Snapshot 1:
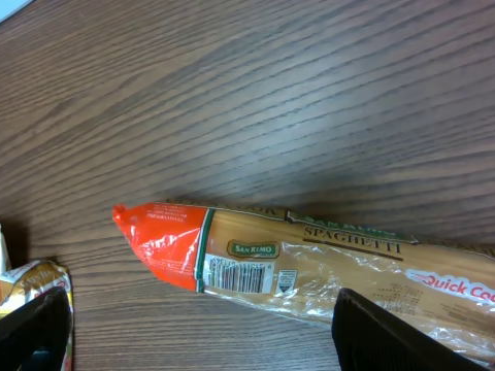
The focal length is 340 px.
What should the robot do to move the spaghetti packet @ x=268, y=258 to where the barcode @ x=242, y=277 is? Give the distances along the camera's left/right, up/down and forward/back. left 0.6 inches, then down 0.5 inches, then forward 0.2 inches
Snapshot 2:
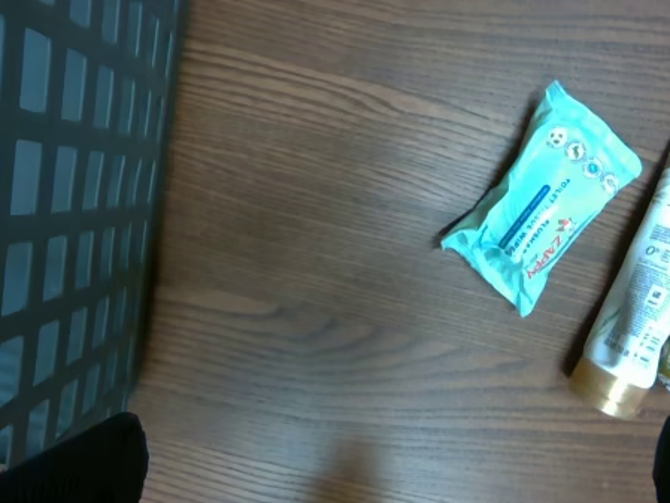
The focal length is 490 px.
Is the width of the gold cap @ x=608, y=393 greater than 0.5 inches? yes
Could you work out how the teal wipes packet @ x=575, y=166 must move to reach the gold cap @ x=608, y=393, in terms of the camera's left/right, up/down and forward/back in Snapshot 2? right 0.9 inches, then down 5.7 inches, then forward 0.3 inches
